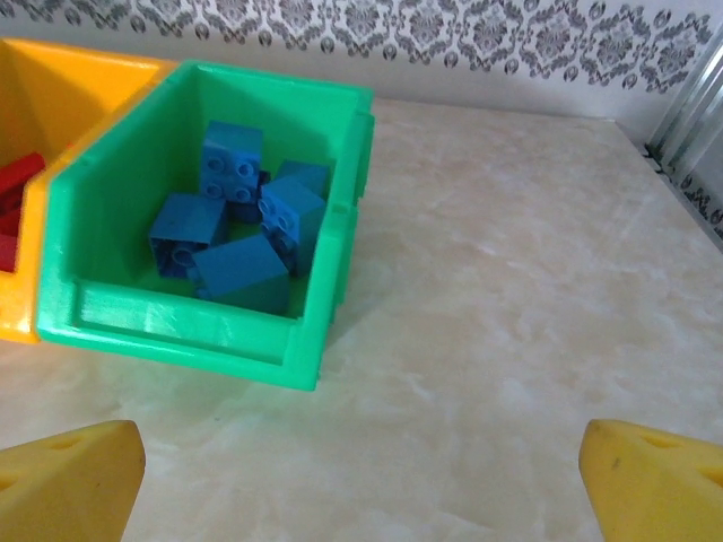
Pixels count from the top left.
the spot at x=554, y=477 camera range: 197 mm
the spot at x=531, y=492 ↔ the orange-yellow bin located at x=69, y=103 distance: 354 mm
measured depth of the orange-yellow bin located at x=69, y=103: 292 mm
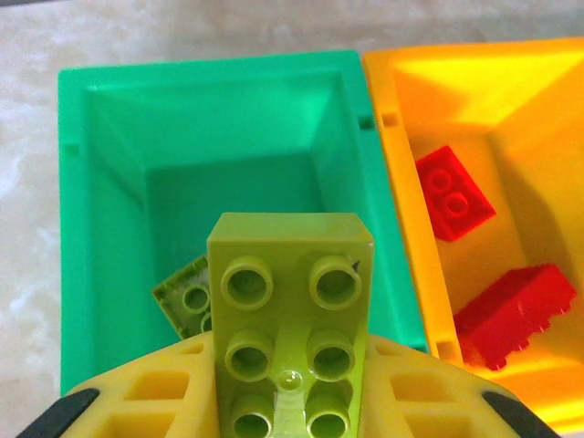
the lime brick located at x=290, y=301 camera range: 66 mm
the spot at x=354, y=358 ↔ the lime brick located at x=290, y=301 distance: 17 mm
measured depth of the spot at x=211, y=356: 75 mm
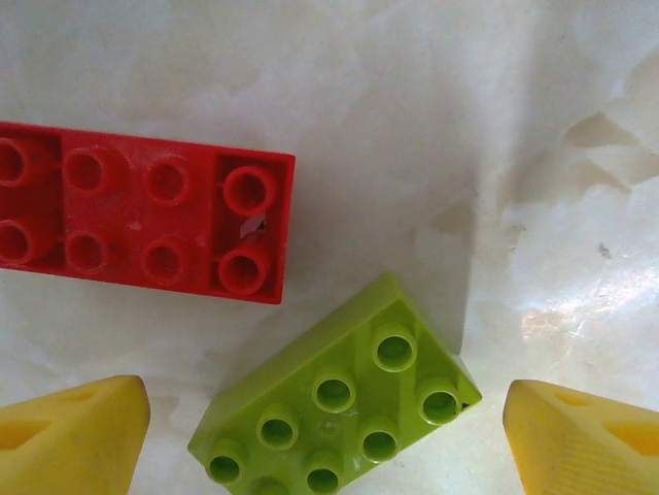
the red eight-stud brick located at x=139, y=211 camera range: 81 mm
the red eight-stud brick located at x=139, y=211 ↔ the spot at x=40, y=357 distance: 67 mm
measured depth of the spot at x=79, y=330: 112 mm
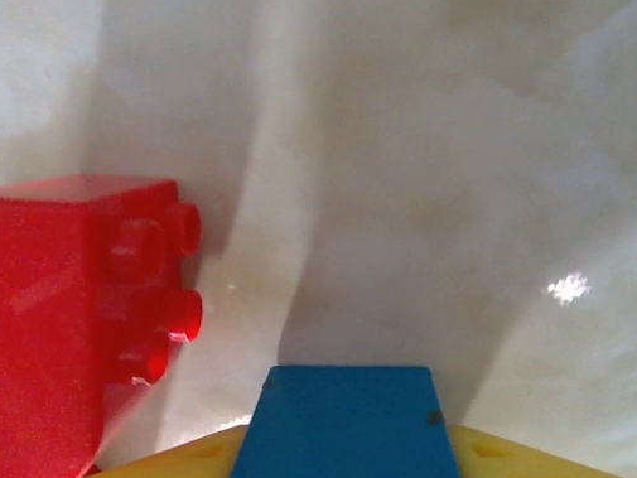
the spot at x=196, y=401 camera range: 103 mm
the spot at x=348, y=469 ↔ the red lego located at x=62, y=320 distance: 45 mm
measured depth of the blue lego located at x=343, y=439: 74 mm
